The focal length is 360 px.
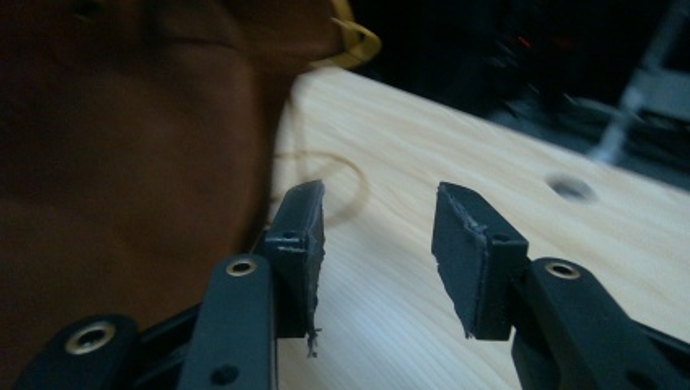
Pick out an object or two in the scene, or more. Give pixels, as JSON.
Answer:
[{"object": "hat", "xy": [122, 122]}]

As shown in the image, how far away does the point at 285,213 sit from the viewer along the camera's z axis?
8.2 centimetres

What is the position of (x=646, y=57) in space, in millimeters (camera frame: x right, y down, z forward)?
(1138, -517, 1323)

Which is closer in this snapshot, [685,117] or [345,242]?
[345,242]

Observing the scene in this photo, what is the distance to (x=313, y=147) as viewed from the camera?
21.27 inches

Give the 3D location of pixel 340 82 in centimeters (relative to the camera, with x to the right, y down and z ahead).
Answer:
(-0.7, -24.0, 75.3)

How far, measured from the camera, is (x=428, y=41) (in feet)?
5.184

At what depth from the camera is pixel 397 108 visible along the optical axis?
642mm

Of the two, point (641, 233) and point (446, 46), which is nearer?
point (641, 233)

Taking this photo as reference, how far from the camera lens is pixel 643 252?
35.6 centimetres

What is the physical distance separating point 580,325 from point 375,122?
56.5cm

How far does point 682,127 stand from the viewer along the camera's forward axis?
169.4 cm

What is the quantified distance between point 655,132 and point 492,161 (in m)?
1.793

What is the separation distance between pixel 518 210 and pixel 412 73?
4.553ft

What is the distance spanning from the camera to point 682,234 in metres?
0.373

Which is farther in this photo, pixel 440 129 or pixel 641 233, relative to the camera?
pixel 440 129

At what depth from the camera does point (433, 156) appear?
0.509 metres

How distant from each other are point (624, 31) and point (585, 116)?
53.2 centimetres
